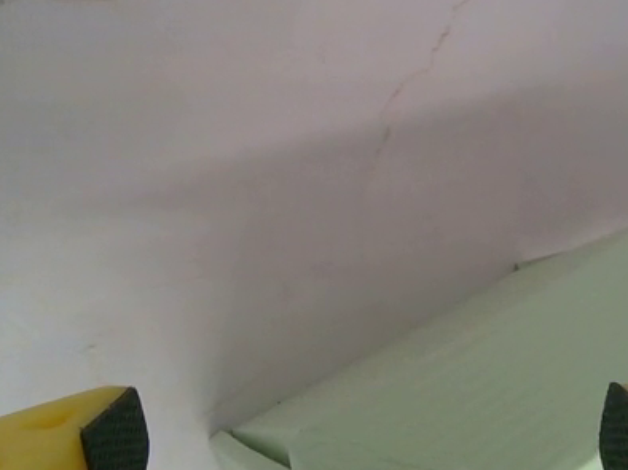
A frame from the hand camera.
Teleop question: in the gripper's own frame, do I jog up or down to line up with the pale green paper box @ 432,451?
down
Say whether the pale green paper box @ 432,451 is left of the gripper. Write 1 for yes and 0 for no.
0
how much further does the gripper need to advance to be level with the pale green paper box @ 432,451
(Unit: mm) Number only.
27
